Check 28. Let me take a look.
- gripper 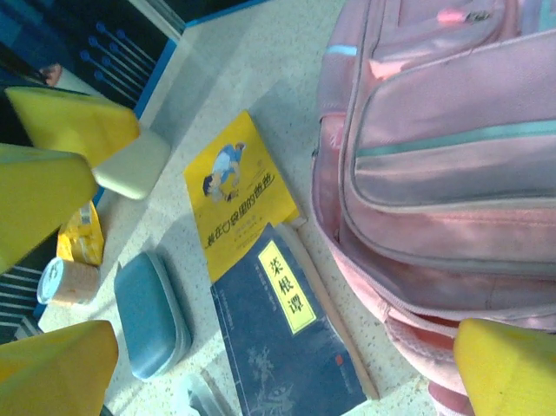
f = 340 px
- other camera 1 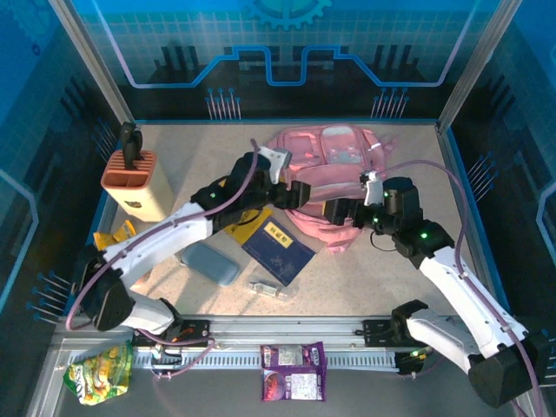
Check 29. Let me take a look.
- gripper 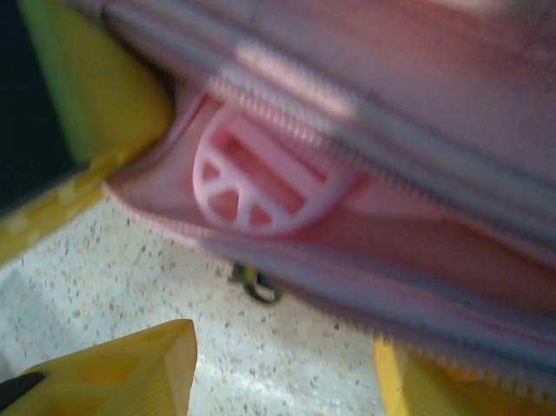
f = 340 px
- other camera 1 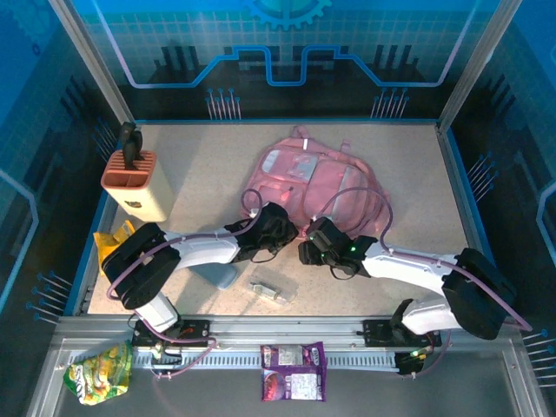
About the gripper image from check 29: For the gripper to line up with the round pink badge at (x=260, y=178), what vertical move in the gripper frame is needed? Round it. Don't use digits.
up: two inches

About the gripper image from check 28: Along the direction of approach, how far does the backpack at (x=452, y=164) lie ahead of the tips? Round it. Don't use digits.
six inches

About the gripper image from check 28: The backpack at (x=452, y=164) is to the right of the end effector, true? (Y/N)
Y

